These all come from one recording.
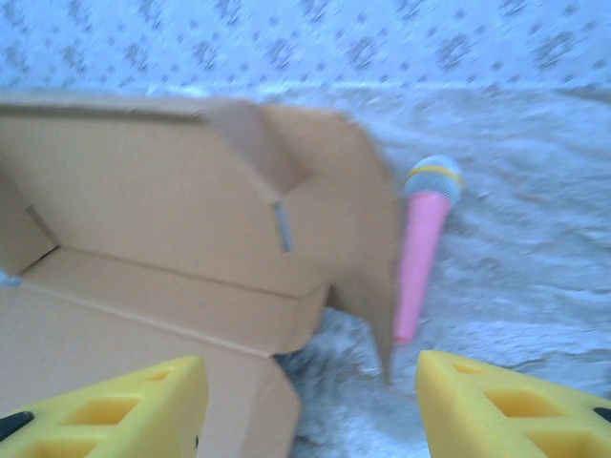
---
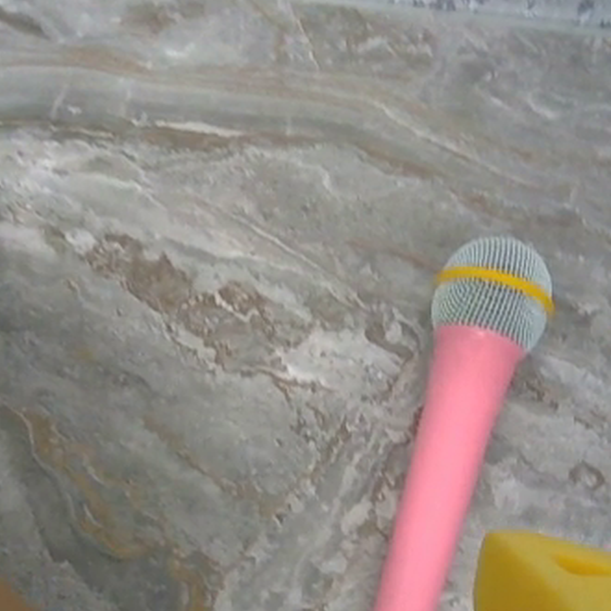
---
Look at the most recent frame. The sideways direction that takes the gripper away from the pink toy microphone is left.
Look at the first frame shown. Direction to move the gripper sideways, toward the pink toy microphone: right.
